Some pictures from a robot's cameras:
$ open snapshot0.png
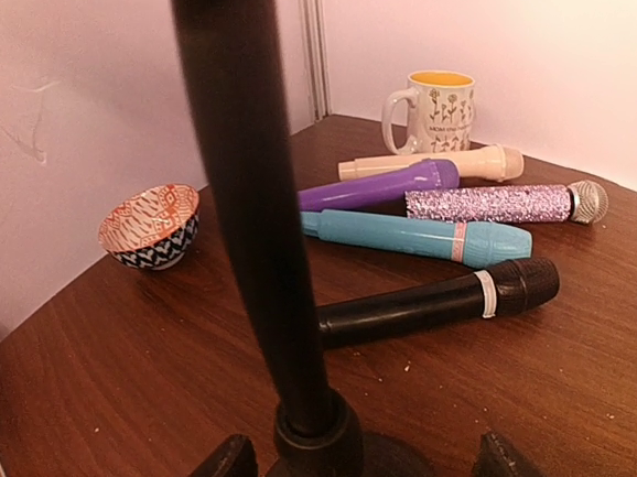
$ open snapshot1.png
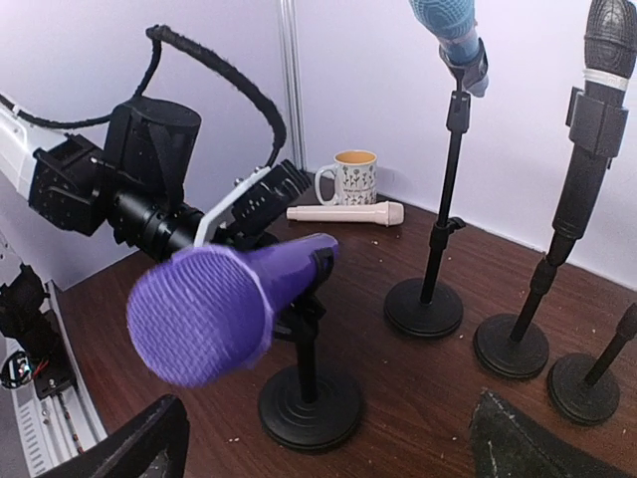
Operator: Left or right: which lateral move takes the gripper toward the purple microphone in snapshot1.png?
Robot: left
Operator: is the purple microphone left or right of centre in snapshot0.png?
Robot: right
